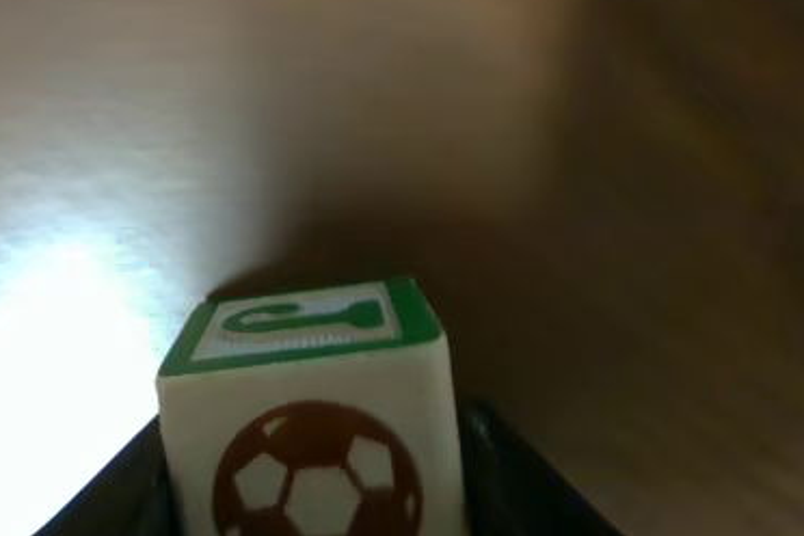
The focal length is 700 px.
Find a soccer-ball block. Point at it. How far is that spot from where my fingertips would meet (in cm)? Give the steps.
Where the fingertips would meet: at (313, 455), depth ≈ 9.5 cm
Soccer-ball block: at (305, 377), depth ≈ 7.1 cm
Forward = object depth - fingertip depth = 7.1 - 9.5 = -2.4 cm
Right of the fingertips ≈ -0.1 cm
Down from the fingertips ≈ -1.7 cm
Straight-line distance = √(forward² + right² + down²) = √((-2.4)² + (-0.1)² + (-1.7)²) = 2.9 cm
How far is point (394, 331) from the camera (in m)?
0.076
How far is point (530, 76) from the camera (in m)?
0.096
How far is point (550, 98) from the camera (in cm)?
9.7
